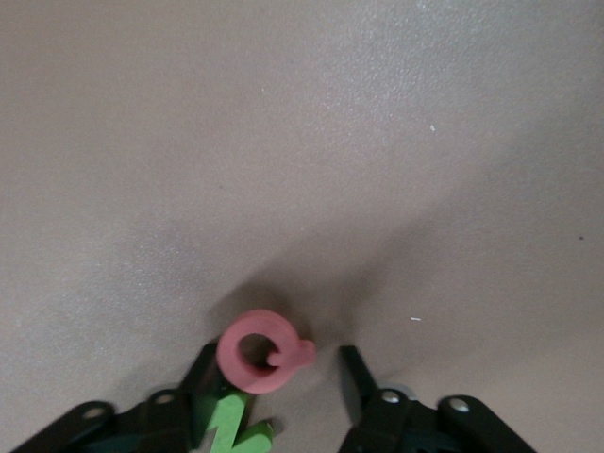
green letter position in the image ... <231, 427>
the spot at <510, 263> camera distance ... 14.5 centimeters.
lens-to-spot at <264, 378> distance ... 14.8 centimeters.
